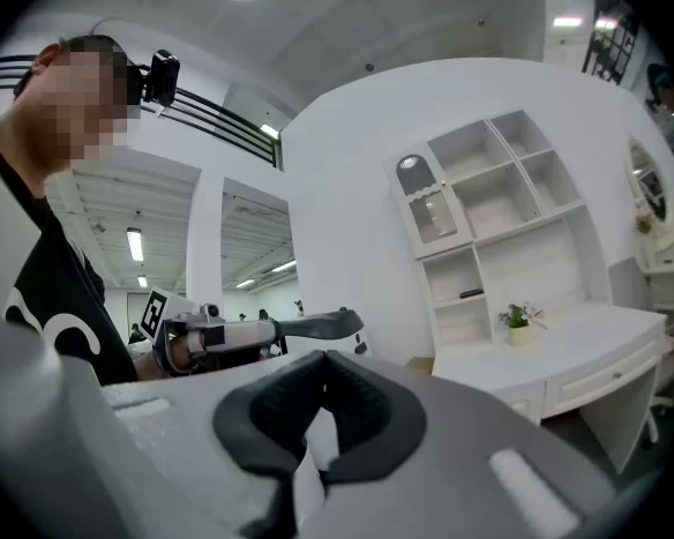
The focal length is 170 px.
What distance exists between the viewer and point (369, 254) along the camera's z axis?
50.34 inches

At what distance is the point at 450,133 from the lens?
747 millimetres

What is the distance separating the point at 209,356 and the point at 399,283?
44.77 inches

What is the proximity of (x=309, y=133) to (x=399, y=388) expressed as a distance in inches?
95.21

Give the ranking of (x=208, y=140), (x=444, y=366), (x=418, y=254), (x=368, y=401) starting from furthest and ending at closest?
(x=208, y=140)
(x=418, y=254)
(x=444, y=366)
(x=368, y=401)

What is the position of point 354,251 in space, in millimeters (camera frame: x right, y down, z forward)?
(141, -144, 1352)

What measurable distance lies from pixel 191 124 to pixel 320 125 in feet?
4.830

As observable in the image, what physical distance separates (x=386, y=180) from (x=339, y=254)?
27.06 inches

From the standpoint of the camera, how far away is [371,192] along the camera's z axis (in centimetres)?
128.2

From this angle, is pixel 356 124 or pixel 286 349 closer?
pixel 286 349

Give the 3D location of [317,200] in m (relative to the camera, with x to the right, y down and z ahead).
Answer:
(-0.180, -0.669, 1.596)

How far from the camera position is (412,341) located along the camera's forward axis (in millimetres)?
1071

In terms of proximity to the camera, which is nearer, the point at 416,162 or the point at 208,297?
the point at 416,162

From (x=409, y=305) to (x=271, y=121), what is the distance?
4.168m

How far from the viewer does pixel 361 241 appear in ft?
4.326

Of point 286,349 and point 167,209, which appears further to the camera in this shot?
point 167,209

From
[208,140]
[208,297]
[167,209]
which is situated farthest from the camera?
[167,209]

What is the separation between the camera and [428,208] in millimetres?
820

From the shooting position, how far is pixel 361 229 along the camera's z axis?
4.340 ft

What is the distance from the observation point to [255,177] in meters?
1.539

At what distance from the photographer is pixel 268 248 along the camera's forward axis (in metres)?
3.409

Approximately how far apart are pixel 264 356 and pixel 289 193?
6.549 feet

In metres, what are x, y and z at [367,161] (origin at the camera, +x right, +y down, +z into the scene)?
(0.267, -0.908, 1.308)
